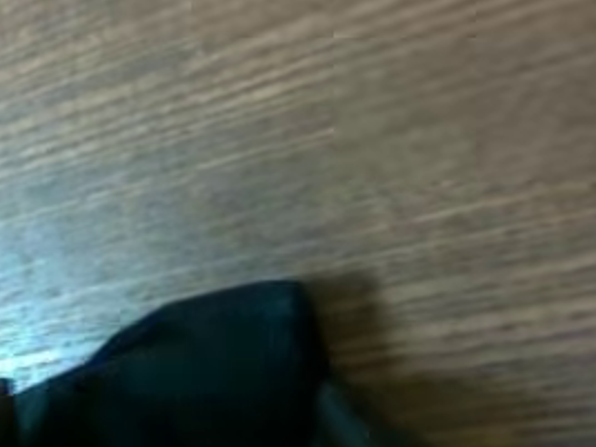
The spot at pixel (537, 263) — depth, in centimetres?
10.2 centimetres
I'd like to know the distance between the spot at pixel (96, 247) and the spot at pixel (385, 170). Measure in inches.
2.0 inches
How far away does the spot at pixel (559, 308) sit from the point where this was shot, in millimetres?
101 millimetres
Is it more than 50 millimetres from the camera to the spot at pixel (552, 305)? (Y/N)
Y
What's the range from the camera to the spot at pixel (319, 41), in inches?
4.5 inches
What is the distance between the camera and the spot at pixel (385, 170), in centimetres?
11.0 centimetres
